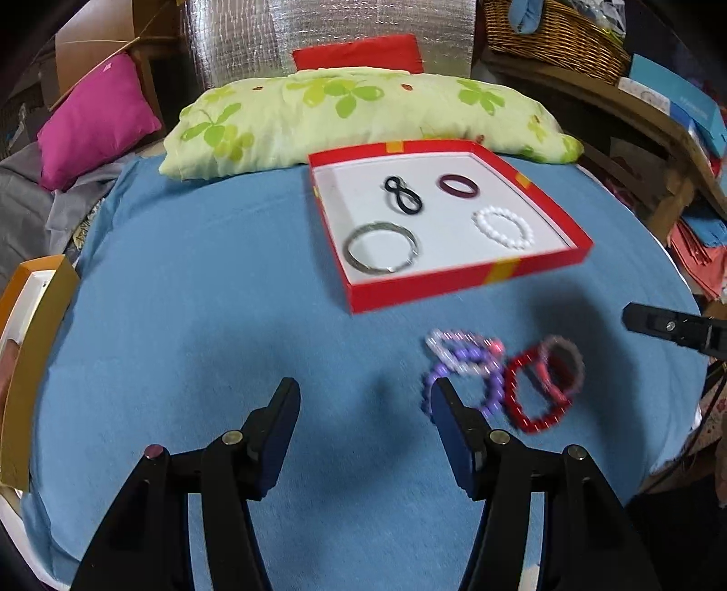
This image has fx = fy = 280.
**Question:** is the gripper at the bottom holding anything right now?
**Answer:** no, nothing

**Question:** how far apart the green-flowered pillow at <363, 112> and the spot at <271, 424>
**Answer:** 41.6 centimeters

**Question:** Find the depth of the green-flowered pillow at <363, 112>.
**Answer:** 33.5 centimeters

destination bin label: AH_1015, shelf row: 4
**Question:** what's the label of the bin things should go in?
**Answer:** the destination bin label is AH_1015.

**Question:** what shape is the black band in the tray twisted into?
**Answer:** it's twisted into a figure eight.

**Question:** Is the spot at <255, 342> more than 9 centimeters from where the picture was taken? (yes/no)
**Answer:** Yes

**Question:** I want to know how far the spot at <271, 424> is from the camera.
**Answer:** 8.2 centimeters

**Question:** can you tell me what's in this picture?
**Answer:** black gripper fingers reach over a blue cloth-covered surface with a few beaded bands lying on it, a red-edged white tray with more bands and rings inside, and a flowery pillow behind.

